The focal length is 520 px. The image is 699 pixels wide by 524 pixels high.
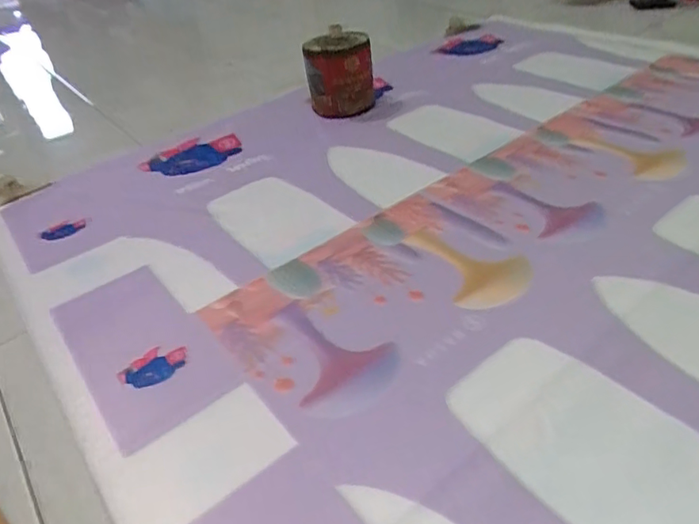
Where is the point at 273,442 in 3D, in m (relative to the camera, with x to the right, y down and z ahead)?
(-0.081, 0.194, 0.555)

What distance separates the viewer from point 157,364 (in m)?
0.648

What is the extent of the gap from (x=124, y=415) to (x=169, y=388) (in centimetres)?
5.7

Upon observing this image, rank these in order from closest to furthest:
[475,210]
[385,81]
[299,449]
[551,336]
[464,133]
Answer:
1. [299,449]
2. [551,336]
3. [475,210]
4. [464,133]
5. [385,81]

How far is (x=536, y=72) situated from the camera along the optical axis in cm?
132.1

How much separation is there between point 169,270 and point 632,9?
61.06 inches

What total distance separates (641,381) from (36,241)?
0.937 metres

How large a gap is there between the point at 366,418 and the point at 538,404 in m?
0.183

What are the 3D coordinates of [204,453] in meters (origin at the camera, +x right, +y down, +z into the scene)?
(-0.156, 0.206, 0.557)

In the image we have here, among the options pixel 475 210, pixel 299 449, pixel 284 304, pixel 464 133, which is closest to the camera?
pixel 299 449

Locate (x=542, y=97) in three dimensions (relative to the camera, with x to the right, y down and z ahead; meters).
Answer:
(0.426, -0.363, 1.147)

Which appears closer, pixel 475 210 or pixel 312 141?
pixel 475 210

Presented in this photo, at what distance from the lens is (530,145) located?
0.977 m

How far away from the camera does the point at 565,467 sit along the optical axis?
1.633 ft

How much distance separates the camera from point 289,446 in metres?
0.550

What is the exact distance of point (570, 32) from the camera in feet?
5.176

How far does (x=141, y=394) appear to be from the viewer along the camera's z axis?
0.621 meters

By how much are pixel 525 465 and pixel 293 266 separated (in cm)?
41.0

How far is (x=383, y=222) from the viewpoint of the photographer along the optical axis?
2.699 feet

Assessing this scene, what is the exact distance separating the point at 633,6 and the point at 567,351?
1432 mm

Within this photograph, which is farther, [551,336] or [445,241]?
[445,241]

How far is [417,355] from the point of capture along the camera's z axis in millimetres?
629
